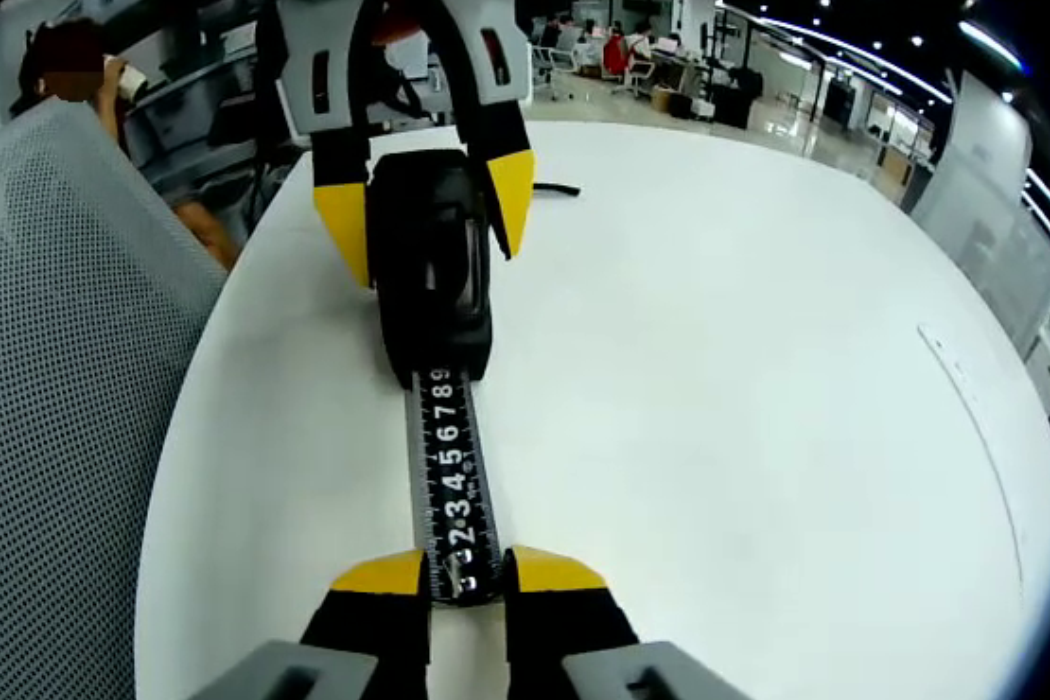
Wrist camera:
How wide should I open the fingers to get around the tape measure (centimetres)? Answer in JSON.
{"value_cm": 2.5}
